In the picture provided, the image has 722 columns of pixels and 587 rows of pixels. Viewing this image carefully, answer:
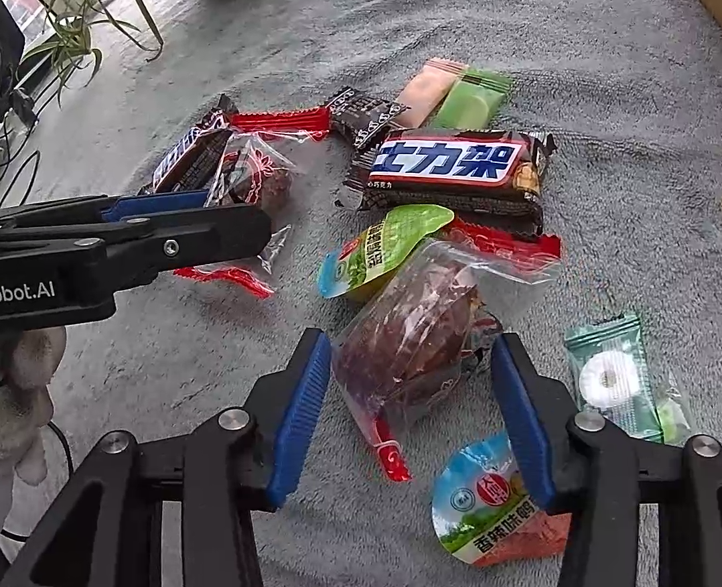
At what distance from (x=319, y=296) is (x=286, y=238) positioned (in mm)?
32

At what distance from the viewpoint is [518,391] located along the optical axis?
0.288ft

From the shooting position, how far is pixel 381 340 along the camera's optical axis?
113 millimetres

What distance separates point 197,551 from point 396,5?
0.255 metres

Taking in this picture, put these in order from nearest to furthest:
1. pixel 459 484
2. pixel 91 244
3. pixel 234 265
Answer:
pixel 91 244 → pixel 459 484 → pixel 234 265

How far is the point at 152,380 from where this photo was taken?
18.3 cm

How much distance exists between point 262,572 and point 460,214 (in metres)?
0.161

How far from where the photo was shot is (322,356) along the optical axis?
0.370 ft

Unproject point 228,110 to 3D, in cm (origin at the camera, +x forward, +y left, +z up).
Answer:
(20.1, 7.4, 9.6)

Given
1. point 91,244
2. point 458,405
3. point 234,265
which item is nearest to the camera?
point 91,244

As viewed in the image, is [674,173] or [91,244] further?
[674,173]

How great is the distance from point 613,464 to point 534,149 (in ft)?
0.333

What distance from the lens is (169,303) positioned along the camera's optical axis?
191 millimetres

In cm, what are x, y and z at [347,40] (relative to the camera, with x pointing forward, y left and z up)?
(20.1, 1.1, 14.1)

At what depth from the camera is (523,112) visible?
0.483ft

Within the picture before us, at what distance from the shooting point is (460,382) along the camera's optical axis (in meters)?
0.130

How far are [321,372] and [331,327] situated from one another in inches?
1.68

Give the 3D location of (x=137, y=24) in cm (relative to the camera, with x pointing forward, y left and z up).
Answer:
(36.8, 28.6, 30.9)

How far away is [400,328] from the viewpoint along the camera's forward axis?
111 millimetres

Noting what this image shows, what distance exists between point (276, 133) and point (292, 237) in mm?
45

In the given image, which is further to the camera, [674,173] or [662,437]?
[674,173]

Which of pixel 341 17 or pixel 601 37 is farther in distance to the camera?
pixel 341 17

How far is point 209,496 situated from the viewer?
0.062m
